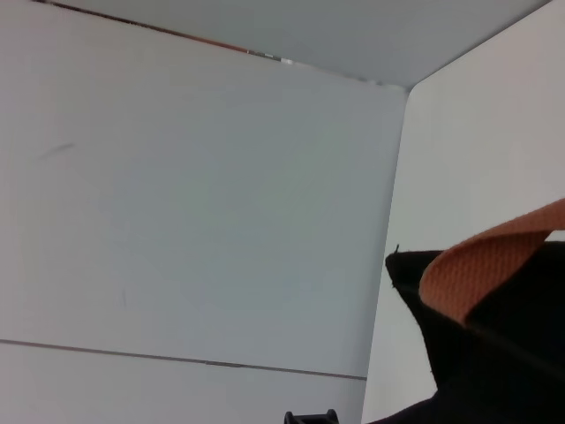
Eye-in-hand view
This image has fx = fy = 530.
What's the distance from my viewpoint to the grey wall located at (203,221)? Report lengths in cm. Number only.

69.7

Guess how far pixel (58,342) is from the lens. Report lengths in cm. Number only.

65.6

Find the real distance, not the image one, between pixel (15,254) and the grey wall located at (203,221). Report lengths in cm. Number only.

22.4

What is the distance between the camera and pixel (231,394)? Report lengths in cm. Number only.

70.7

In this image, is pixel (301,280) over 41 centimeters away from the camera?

Yes.

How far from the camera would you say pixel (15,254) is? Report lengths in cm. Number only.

64.3

